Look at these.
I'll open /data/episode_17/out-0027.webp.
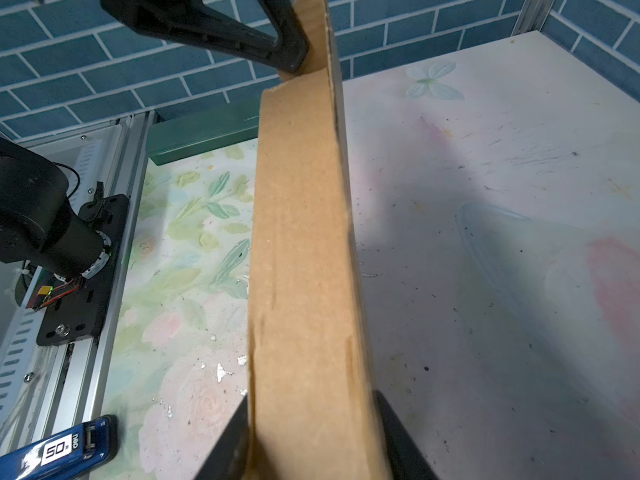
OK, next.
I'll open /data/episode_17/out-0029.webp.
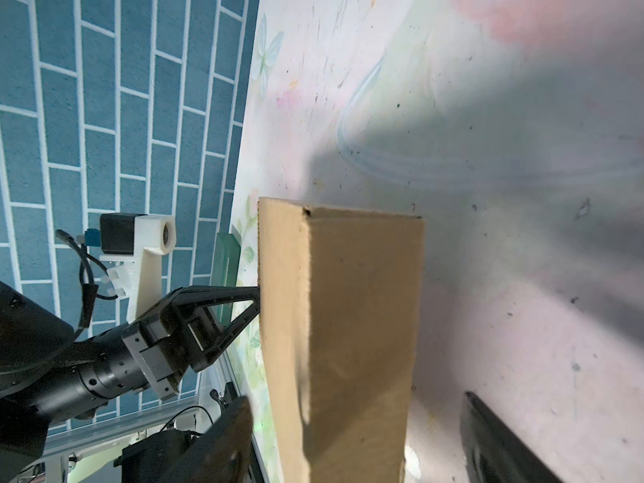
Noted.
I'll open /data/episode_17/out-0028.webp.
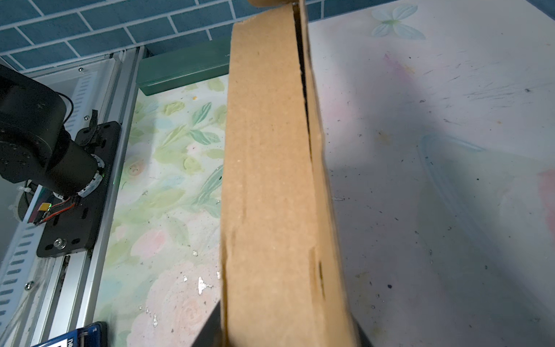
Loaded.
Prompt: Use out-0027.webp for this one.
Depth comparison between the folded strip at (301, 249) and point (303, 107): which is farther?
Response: point (303, 107)

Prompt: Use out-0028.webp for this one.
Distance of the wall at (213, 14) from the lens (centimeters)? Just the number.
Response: 50.0

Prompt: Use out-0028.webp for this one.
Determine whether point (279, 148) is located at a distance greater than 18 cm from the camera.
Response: no

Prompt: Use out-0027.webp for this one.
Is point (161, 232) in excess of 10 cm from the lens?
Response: yes

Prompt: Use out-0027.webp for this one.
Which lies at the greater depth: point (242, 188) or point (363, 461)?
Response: point (242, 188)

